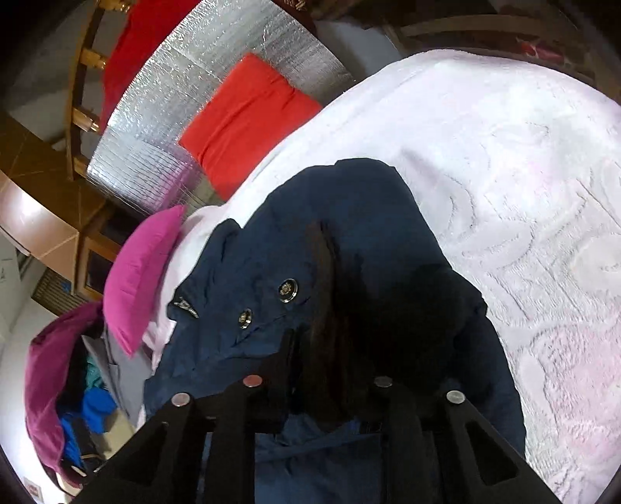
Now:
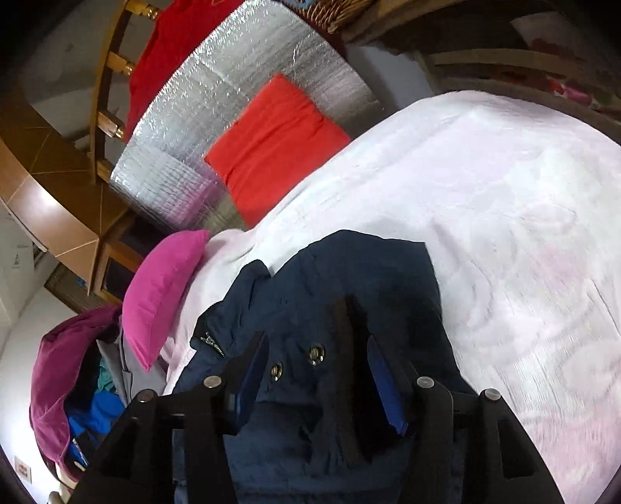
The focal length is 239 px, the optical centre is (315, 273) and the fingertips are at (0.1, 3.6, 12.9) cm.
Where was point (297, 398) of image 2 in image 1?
[269, 344]
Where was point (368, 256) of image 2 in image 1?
[339, 183]
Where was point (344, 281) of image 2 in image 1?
[317, 210]
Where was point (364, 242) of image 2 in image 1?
[333, 171]
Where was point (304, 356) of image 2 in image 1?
[274, 294]
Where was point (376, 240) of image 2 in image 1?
[345, 168]
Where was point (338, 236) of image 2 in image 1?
[307, 172]
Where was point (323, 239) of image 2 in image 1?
[293, 177]
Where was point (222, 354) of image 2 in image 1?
[197, 316]
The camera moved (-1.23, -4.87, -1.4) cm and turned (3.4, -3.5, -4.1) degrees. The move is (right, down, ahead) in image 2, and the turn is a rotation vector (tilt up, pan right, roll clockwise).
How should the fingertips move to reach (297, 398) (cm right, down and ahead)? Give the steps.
Same point in image 1: (269, 344)
Lens distortion: too large to triangulate
Depth: about 15.8 cm
Right of the camera: about -1.3 cm
Down from the camera: about 9.2 cm
From the fingertips = (right, down, depth) - fingertips = (-1.3, 9.2, 15.8) - (0.1, 3.6, 12.9) = (-1.4, 5.6, 2.9) cm
Between the fingers? no
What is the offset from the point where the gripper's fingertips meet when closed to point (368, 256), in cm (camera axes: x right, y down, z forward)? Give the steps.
Same point in image 1: (339, 183)
Lens distortion: too large to triangulate
Depth: about 19.5 cm
Right of the camera: about 4.5 cm
Down from the camera: about -1.4 cm
From the fingertips = (right, down, depth) - fingertips = (4.5, -1.4, 19.5) - (0.1, 3.6, 12.9) = (4.4, -5.0, 6.6) cm
Between the fingers? no
